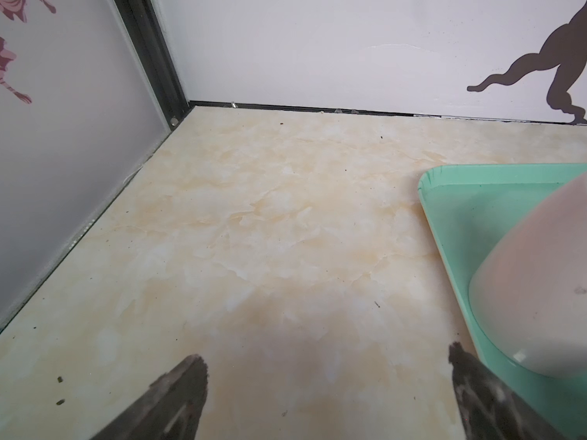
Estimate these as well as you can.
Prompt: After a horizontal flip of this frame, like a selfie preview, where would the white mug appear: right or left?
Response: left

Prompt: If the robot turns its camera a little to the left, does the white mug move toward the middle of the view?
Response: no

